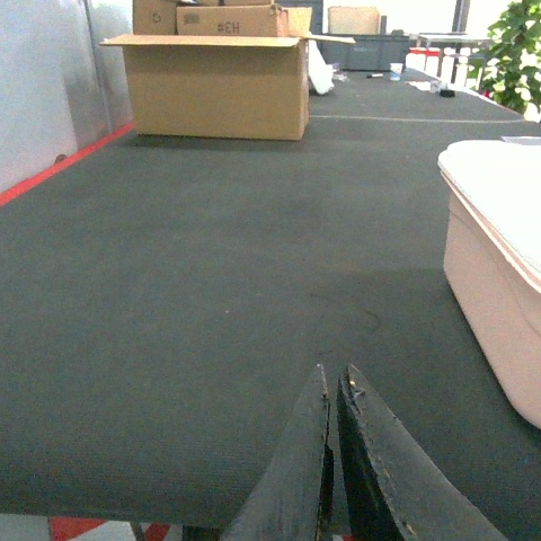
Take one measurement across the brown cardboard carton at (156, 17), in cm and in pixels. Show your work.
Actual span ≈ 10.7 cm
Opposite edges: (133, 17), (175, 17)
Span in pixels = 175 − 133 = 42 px
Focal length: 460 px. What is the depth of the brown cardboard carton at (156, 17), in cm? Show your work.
Depth = focal length × actual span / span in pixels = 460 × 10.7 / 42 = 117.2 cm
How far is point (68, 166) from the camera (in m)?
1.00
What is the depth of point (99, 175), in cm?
94.4
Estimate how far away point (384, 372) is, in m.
0.43
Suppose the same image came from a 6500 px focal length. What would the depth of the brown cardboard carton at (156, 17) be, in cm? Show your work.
Depth = focal length × actual span / span in pixels = 6500 × 10.7 / 42 = 1656.0 cm
